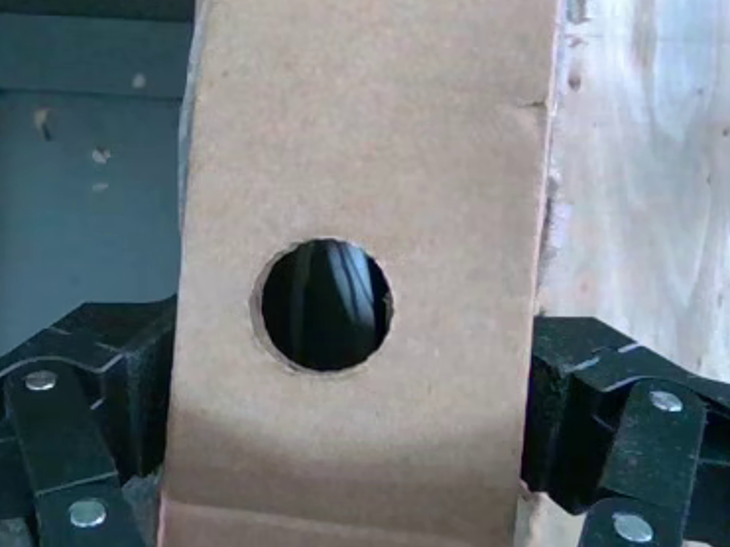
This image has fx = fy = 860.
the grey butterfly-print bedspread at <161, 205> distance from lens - Not visible
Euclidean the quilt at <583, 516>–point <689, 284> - No quilt in this image
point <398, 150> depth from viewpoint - 4.8 inches
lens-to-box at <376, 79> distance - 4.8 inches
